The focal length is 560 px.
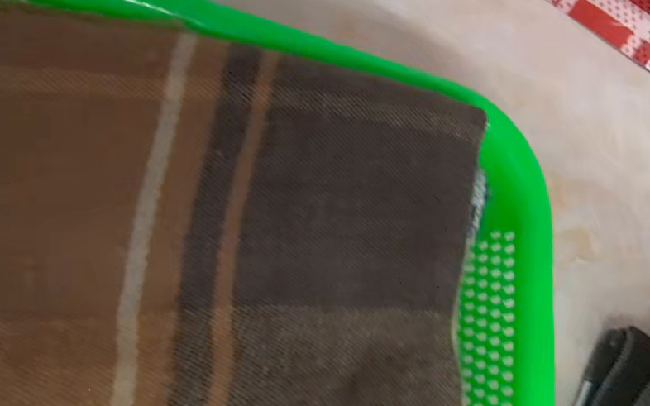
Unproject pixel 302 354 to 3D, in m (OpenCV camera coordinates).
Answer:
(-0.007, 0.062, 0.253)

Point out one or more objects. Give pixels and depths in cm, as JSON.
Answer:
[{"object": "green basket", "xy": [524, 212], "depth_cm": 30.2}, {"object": "folded brown plaid scarf", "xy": [51, 279], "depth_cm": 23.8}]

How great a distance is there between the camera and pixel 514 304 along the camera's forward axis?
29.2cm

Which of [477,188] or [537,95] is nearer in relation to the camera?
[477,188]

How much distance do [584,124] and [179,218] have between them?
339 mm

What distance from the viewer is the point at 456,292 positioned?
0.881ft

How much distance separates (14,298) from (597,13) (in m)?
0.484

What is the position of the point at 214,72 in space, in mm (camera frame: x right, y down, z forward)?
(-42, -51, 259)

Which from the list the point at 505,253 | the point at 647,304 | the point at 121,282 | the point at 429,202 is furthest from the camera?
the point at 647,304

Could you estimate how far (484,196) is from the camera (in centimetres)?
31.9

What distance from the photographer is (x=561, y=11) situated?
467mm

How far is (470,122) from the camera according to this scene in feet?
0.916

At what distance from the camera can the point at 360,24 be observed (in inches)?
16.32

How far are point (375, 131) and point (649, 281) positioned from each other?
29.1cm

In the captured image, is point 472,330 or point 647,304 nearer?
point 472,330

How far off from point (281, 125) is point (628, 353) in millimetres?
304

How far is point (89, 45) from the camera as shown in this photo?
25.2cm

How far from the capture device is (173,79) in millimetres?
256
